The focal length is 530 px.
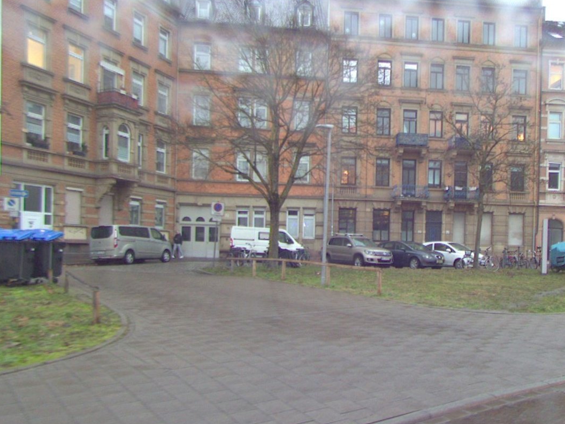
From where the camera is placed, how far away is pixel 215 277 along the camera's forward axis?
18740 millimetres

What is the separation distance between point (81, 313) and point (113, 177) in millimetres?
22083

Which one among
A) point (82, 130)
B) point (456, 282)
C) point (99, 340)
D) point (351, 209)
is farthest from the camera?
point (351, 209)

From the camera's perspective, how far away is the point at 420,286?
1518cm

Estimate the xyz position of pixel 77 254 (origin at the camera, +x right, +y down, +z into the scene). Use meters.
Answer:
(-10.95, 2.22, 29.77)

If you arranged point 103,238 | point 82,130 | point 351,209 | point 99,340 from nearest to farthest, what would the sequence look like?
point 99,340, point 103,238, point 82,130, point 351,209

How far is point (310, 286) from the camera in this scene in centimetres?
1495

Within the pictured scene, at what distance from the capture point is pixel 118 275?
1892cm

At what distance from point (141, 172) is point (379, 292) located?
2461 centimetres

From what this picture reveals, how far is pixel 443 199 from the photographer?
1490 inches

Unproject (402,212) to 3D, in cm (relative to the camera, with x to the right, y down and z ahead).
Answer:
(989, 8, 4288)

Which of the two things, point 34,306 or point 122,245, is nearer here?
point 34,306

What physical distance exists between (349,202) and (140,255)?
15.6 meters

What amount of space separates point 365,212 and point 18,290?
27537mm

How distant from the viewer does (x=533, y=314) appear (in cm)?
1031

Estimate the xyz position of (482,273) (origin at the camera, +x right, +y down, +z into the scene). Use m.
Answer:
(8.42, 2.46, 21.49)

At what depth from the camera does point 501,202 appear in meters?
38.0

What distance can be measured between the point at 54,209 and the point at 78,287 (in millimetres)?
15105

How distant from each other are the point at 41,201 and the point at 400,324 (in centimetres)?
2412

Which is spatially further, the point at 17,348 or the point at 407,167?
the point at 407,167

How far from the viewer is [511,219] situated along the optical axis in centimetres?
3827

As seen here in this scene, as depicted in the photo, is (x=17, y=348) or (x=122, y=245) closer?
(x=17, y=348)

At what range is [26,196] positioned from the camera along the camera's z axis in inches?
995
